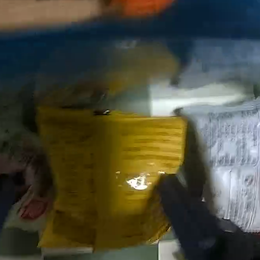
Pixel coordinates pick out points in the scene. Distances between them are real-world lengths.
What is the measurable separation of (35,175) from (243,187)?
0.358 ft

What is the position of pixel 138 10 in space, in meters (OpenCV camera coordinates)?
(0.005, -0.048, 0.090)

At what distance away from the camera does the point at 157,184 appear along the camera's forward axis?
0.367 ft

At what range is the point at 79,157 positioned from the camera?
111mm

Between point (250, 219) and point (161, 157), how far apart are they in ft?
0.217

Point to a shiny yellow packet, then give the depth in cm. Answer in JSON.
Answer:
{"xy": [115, 179], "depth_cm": 11.2}

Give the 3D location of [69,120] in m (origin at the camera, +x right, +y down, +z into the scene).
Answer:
(-0.029, -0.005, 0.112)

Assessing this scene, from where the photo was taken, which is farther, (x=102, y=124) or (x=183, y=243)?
(x=102, y=124)

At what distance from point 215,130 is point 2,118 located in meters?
0.113

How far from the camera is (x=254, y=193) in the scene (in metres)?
0.119

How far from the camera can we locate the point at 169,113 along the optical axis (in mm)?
133

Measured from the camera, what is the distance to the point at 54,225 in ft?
0.369

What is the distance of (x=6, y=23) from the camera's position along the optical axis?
11.4cm

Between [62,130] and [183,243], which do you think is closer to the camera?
[183,243]

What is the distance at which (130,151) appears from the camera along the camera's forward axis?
112 millimetres

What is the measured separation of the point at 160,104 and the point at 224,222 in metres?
0.074

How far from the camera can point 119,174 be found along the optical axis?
0.367 ft
